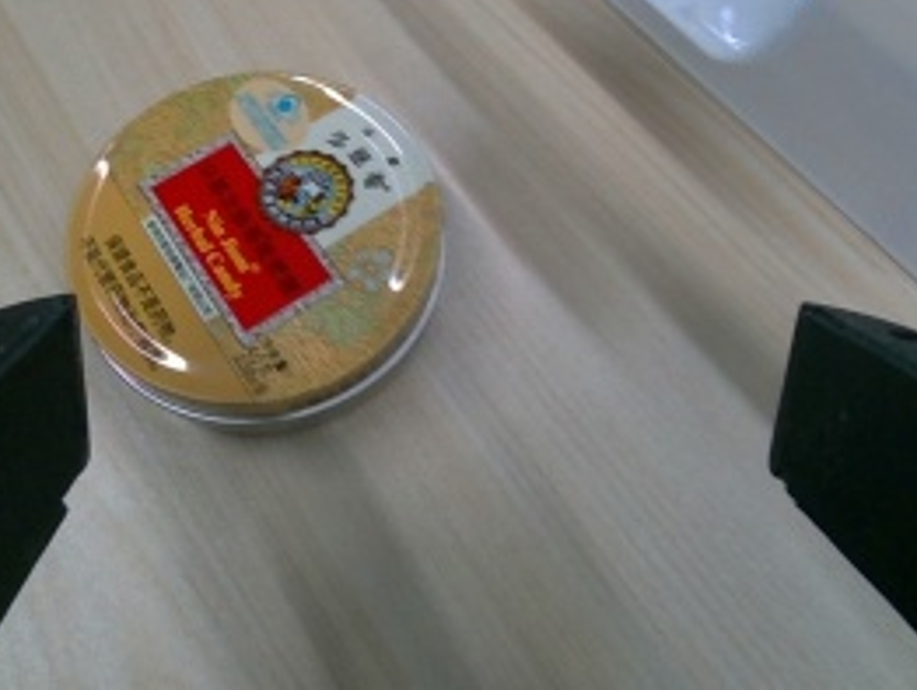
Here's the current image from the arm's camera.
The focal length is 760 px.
**Would a ruler show the round tin as wider than 2 inches?
1. Yes
2. No**
1

